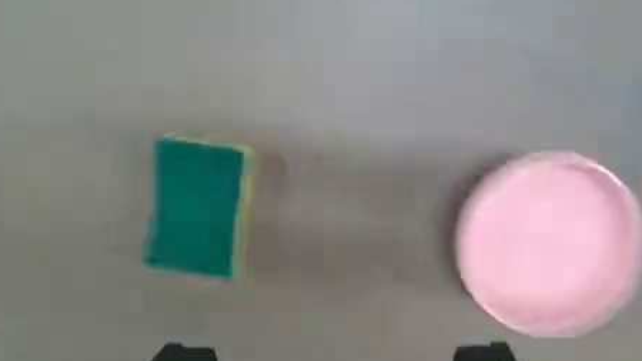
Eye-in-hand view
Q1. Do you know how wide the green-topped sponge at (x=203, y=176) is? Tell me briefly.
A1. I'd estimate 68 millimetres.

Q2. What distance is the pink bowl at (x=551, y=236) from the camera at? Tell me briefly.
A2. Roughly 436 millimetres from the viewpoint.

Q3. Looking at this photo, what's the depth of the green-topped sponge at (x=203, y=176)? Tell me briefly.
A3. Looks like 414 millimetres.

